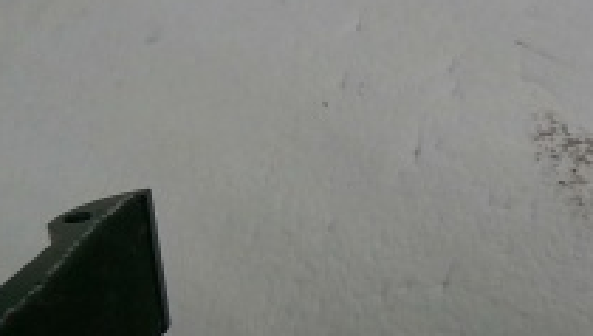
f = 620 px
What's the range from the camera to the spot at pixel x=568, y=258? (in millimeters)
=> approximately 130 mm
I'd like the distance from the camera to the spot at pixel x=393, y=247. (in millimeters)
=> approximately 138 mm
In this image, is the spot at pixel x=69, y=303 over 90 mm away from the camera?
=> no
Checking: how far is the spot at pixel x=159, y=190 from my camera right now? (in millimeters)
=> approximately 154 mm
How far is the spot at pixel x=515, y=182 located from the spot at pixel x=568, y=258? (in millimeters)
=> approximately 22 mm
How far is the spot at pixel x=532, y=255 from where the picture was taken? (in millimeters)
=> approximately 131 mm
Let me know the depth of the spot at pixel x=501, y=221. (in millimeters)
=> approximately 136 mm
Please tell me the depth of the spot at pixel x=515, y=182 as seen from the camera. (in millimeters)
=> approximately 140 mm
